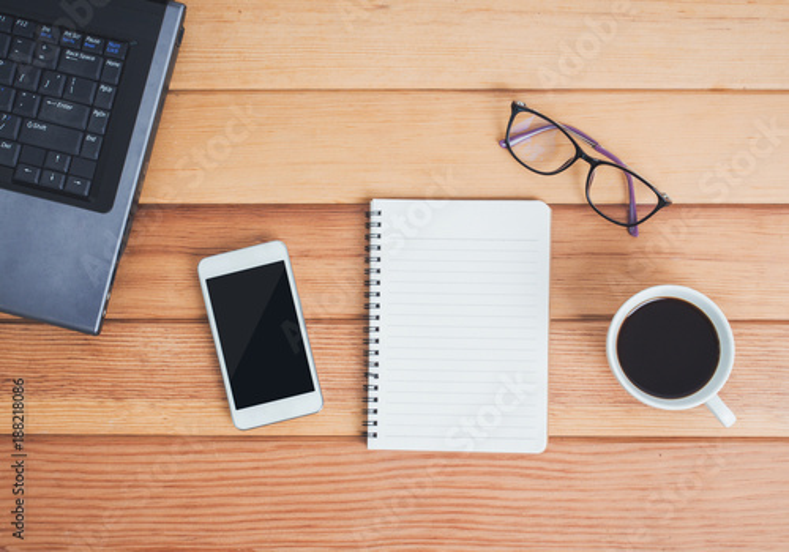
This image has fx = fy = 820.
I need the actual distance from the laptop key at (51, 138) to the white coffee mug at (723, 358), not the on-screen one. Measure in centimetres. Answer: 51.7 centimeters
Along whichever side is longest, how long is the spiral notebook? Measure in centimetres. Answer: 19.4 centimeters
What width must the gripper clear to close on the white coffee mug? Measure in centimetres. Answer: 8.9 centimeters
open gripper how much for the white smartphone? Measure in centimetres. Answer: 7.0 centimeters
